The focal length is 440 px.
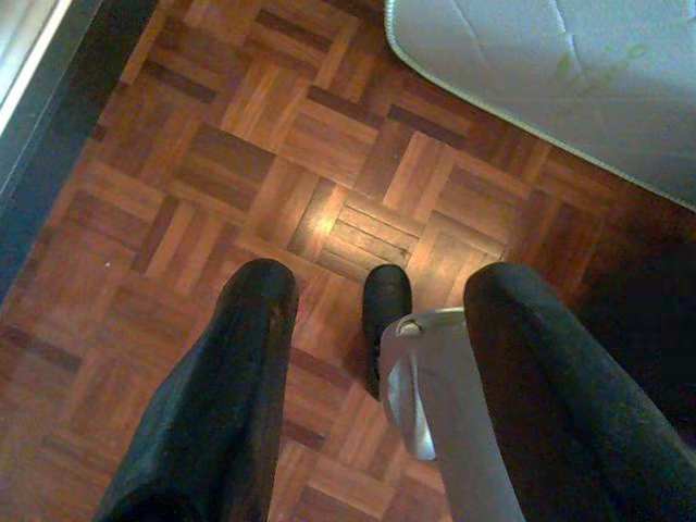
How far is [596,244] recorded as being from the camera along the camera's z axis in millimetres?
645

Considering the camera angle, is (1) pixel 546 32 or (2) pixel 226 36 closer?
(1) pixel 546 32

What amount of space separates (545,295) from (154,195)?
65.4 cm

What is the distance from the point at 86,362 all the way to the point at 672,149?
82.9cm

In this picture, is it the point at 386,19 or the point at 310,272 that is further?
the point at 310,272

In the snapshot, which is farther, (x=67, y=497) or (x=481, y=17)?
(x=67, y=497)

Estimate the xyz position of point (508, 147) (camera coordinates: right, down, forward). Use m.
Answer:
(0.237, -0.169, 0.651)

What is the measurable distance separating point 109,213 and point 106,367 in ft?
0.729

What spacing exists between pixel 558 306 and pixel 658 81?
0.490 m

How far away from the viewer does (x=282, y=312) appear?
0.087 meters

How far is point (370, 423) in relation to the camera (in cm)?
63.9

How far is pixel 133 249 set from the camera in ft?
2.102

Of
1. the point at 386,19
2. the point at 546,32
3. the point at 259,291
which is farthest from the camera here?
the point at 386,19

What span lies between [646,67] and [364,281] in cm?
40.9

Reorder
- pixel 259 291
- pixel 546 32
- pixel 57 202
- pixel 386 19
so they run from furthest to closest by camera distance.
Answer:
pixel 57 202, pixel 386 19, pixel 546 32, pixel 259 291

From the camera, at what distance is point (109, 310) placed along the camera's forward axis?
2.091ft

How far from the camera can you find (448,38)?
1.745 feet

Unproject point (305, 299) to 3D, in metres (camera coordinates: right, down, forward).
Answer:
(-0.064, 0.055, 0.641)

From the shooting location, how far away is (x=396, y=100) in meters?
0.652

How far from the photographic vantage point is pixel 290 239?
644mm

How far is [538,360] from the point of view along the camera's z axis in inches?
2.79

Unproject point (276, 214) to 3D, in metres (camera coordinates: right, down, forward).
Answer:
(-0.105, -0.068, 0.646)

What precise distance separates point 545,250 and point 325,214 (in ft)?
1.074
